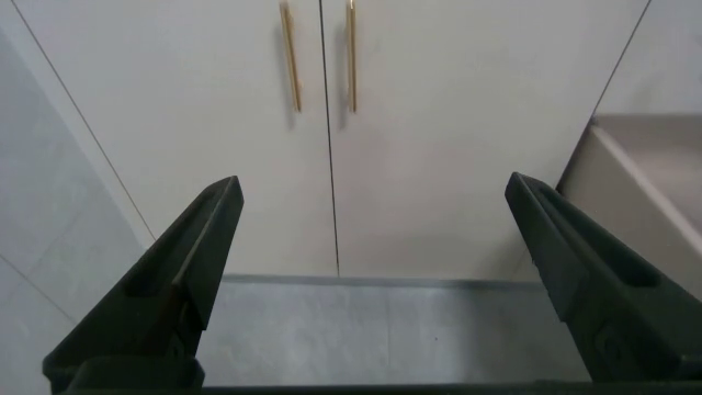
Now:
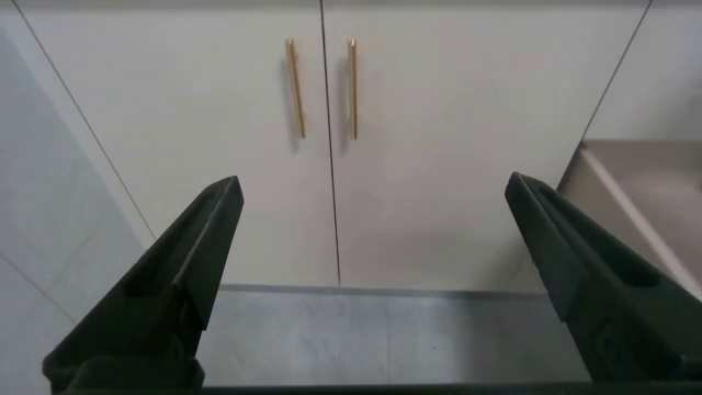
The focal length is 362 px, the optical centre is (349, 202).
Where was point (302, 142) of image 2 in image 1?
[298, 116]
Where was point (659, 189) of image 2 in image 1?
[671, 172]
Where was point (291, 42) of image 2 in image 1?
[285, 5]
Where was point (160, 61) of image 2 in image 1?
[147, 29]
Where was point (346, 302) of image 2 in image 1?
[345, 293]
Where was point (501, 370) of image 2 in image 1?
[506, 362]
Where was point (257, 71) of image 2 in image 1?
[250, 40]
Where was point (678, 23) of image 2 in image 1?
out of view
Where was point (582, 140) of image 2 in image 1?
[593, 118]
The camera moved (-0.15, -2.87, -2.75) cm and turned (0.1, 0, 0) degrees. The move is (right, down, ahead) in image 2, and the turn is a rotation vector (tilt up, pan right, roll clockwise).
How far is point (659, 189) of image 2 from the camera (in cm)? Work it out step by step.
Match in image 1: (671, 172)
Lens distortion: small
Corrected for the turn = (671, 172) rotated by (-0.1, 0, 0) degrees = (671, 173)
Shift in y = 173 - 189 = -16 px
Pixels from centre = 173 - 202 = -29 px
Depth = (focal length * move down - pixels from centre * move ahead) / shift = (362 * (-2.87) - (-29) * (-2.75)) / (-16) = (-1038.94 - 79.75) / (-16) = -1118.69 / (-16) = 69.9 cm
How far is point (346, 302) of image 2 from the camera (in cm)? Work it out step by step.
Match in image 1: (345, 293)
Lens distortion: small
Corrected for the turn = (345, 293) rotated by (-0.1, 0, 0) degrees = (345, 294)
Shift in y = 294 - 302 = -8 px, too small to triangulate
Estimated depth: about 93.3 cm
